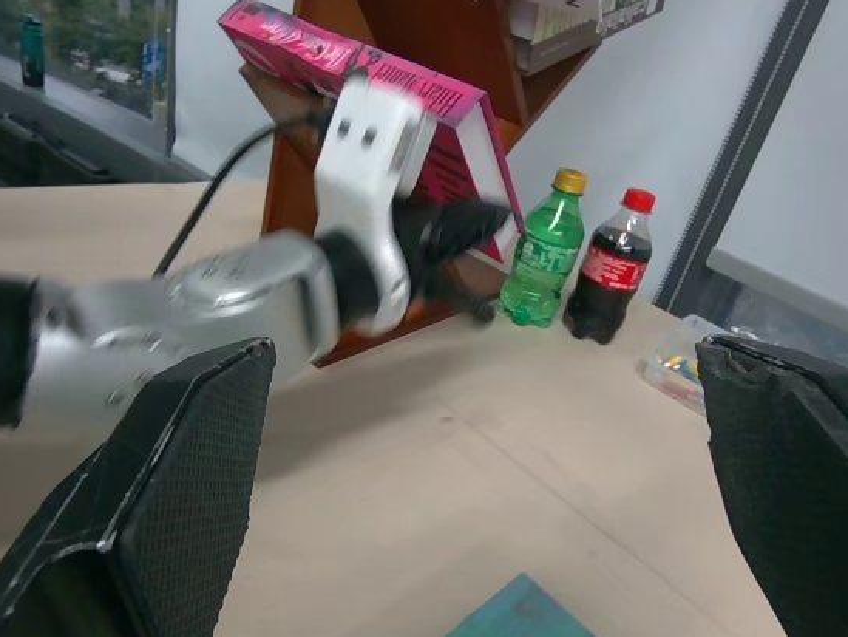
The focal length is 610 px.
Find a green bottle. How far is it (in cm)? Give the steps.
Position in the image: (550, 243)
Opposite edges: (521, 323), (576, 170)
Span in the image = √((576 - 521)² + (323 - 170)²) = 163 px
True span ≈ 15.7 cm
Depth = focal length · true span / span in the image = 610 · 15.7 / 163 = 58.8 cm
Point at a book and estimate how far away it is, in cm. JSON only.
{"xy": [464, 166], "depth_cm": 38.9}
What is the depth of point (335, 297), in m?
0.288
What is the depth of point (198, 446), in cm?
7.1
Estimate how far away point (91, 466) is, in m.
0.064
